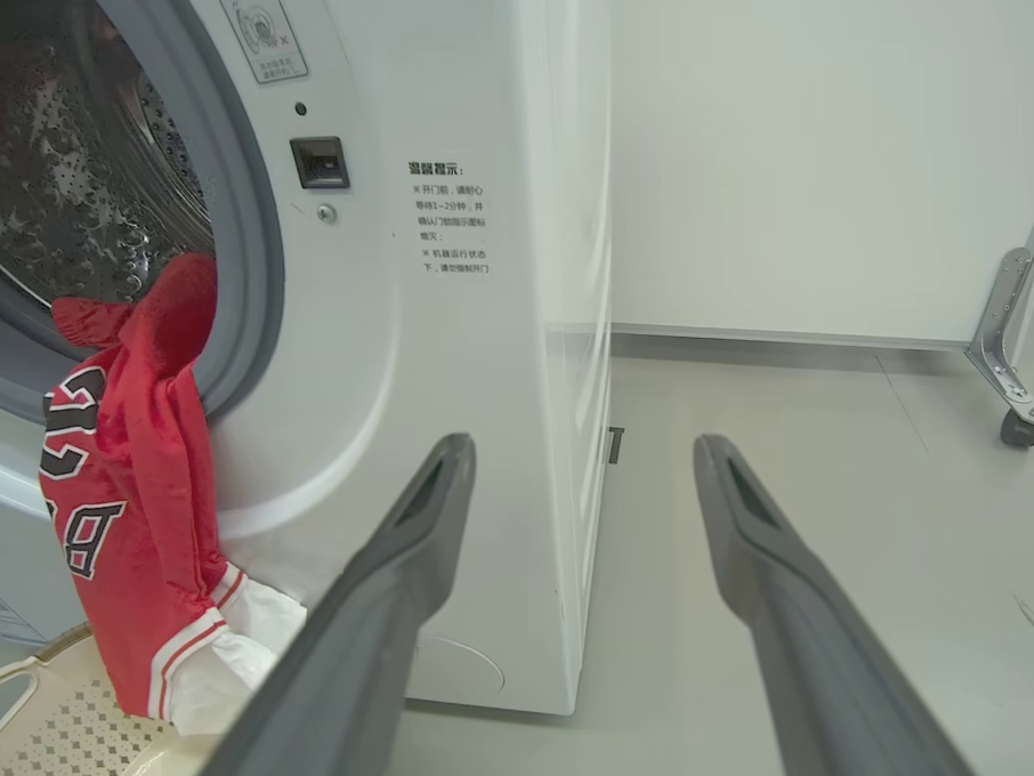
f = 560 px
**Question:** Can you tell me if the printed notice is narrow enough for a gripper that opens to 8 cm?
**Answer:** Yes.

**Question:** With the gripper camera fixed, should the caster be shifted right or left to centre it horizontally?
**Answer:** Left.

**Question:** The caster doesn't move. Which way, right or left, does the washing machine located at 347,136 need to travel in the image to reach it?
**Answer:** Right.

